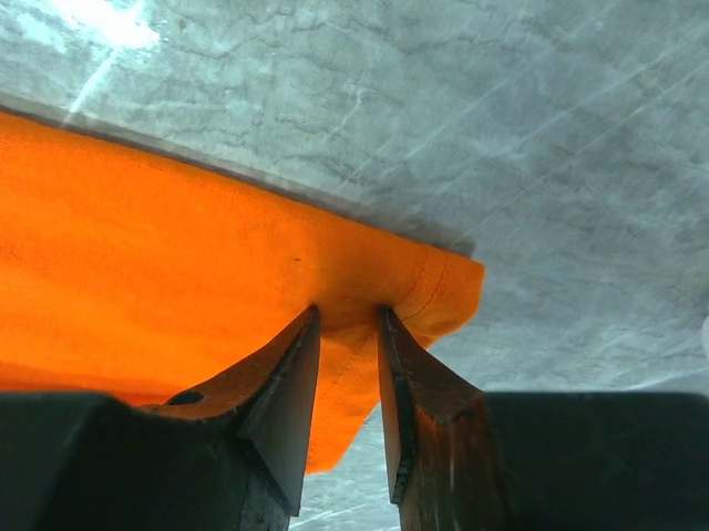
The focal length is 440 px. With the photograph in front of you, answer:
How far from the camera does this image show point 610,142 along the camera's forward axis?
0.376 feet

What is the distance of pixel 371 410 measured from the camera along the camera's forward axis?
0.194m

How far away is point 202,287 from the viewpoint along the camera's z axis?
13.7 cm

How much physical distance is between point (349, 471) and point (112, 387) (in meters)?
0.129

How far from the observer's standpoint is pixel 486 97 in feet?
0.345

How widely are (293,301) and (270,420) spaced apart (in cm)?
6.8

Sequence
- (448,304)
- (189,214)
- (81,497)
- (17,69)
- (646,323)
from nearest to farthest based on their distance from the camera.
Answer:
1. (81,497)
2. (17,69)
3. (189,214)
4. (448,304)
5. (646,323)

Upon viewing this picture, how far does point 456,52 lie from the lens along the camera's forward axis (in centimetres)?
9.8

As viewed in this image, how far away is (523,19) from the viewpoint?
0.094 metres

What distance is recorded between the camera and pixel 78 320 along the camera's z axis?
0.464 feet

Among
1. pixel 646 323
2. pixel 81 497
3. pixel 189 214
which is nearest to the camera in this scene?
pixel 81 497

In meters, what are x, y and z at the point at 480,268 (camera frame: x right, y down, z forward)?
(0.037, 0.002, 0.139)

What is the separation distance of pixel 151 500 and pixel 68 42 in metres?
0.097

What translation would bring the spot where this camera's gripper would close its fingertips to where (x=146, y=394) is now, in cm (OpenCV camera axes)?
(-7.9, 3.3, 2.0)

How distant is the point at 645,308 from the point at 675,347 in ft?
0.114

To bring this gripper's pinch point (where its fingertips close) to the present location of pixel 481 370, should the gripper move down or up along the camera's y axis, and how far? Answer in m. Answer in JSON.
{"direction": "down", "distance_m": 0.025}

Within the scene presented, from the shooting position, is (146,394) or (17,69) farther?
(146,394)

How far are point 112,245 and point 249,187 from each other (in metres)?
0.045

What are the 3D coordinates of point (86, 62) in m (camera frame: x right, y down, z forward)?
(-0.061, -0.044, 0.095)

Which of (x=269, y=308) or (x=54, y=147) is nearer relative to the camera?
(x=54, y=147)

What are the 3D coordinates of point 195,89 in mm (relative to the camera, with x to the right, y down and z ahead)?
(-39, -40, 100)

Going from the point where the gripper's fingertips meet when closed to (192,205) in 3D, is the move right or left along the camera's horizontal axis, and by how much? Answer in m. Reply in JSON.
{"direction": "left", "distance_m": 0.041}

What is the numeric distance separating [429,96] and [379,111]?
12mm

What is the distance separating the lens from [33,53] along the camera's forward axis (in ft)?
0.307

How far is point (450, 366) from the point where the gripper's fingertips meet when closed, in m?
0.054

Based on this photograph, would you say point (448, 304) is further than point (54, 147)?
Yes

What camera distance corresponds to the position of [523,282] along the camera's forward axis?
147mm
